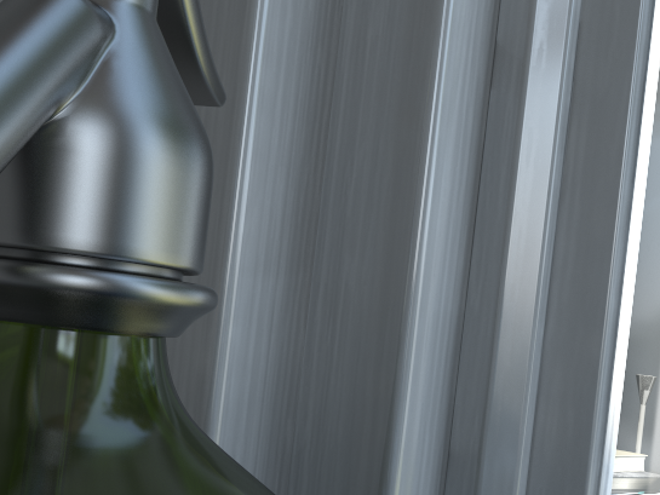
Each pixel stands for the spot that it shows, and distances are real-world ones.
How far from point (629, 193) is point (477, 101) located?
0.05 meters

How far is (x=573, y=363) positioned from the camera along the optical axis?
281mm

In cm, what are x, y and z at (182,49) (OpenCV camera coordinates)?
(-3, -4, 24)

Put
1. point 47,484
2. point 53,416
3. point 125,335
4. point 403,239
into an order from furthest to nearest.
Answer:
1. point 53,416
2. point 47,484
3. point 125,335
4. point 403,239

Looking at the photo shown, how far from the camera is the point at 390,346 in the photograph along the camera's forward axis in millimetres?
273

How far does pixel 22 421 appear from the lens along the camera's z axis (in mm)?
3504

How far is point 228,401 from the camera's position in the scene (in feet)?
0.90

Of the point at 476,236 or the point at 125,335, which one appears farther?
the point at 125,335

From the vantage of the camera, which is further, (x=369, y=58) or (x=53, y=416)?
(x=53, y=416)

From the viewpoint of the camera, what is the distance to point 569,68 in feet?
0.94

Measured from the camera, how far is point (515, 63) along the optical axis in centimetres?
29

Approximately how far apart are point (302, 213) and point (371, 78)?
40mm

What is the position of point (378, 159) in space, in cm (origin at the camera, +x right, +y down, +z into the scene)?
(1, -2, 28)

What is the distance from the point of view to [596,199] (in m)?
0.28

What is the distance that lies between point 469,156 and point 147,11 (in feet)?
0.38

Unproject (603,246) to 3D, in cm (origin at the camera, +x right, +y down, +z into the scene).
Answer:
(7, 0, 28)

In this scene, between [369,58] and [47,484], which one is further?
[47,484]

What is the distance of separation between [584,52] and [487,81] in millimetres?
26

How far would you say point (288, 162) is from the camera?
287 mm

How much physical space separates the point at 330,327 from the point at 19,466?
327cm

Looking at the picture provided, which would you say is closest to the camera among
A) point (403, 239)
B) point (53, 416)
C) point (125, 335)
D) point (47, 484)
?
point (403, 239)

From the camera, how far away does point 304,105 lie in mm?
290

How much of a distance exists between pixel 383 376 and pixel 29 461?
3.43 metres
